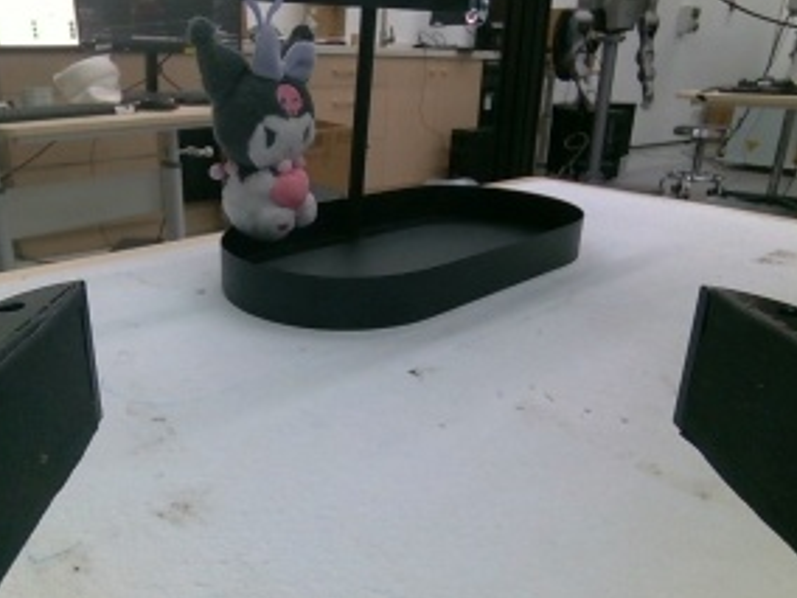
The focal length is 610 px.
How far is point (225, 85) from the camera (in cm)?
35.8
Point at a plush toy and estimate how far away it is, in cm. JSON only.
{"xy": [256, 91], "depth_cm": 35.5}
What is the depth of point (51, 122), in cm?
143.7
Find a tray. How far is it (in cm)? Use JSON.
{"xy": [405, 254], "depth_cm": 45.5}
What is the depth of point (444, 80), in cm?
343.8
